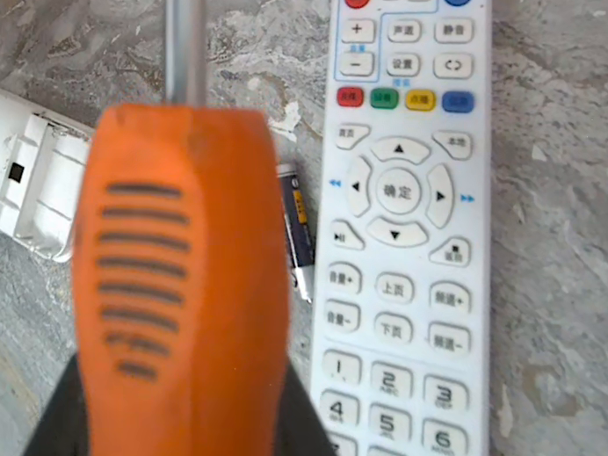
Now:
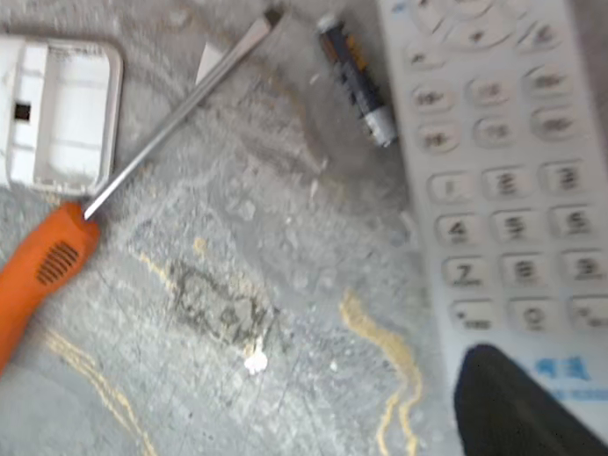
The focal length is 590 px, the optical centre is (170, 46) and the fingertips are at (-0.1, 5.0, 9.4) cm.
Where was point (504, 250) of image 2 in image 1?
[374, 442]
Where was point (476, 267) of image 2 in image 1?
[345, 449]
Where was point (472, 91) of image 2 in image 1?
[380, 283]
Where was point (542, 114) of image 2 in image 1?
[437, 327]
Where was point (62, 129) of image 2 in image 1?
[49, 194]
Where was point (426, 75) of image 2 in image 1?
[345, 253]
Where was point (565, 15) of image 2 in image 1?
[481, 239]
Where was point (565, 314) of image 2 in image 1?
out of view
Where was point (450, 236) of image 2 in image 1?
[329, 412]
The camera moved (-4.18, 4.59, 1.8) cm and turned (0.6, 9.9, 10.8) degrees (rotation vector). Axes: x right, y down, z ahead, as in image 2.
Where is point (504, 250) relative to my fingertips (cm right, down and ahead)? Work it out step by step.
In image 1: (374, 442)
Lens distortion: small
Without the rotation = (374, 442) rotated by (-0.6, -9.9, -10.8) degrees = (333, 396)
Shift in x = 333 − 504 = -171 px
Pixels from centre = 333 − 170 = 163 px
Depth = (focal length × move right − pixels from centre × move ahead) ÷ shift = (590 × (-4.18) − 163 × 1.8) ÷ (-171) = (-2466.2 − 293.4) ÷ (-171) = -2759.6 ÷ (-171) = 16.1 cm
Right of the camera ≈ 9.2 cm
Down from the camera ≈ 5.3 cm
From the fingertips = (right, down, depth) − fingertips = (9.2, 5.3, 16.1) − (-0.1, 5.0, 9.4) = (9.3, 0.3, 6.7) cm
Is that point where the fingertips would close? no
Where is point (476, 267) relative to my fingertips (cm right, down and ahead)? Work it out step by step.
In image 1: (345, 449)
Lens distortion: small
Without the rotation = (345, 449) rotated by (-0.6, -9.9, -10.8) degrees = (309, 410)
Shift in x = 309 − 476 = -167 px
Pixels from centre = 309 − 170 = 139 px
Depth = (focal length × move right − pixels from centre × move ahead) ÷ shift = (590 × (-4.18) − 139 × 1.8) ÷ (-167) = (-2466.2 − 250.2) ÷ (-167) = -2716.4 ÷ (-167) = 16.3 cm
Right of the camera ≈ 8.5 cm
Down from the camera ≈ 5.8 cm
From the fingertips = (right, down, depth) − fingertips = (8.5, 5.8, 16.3) − (-0.1, 5.0, 9.4) = (8.6, 0.8, 6.9) cm
Is that point where the fingertips would close? no
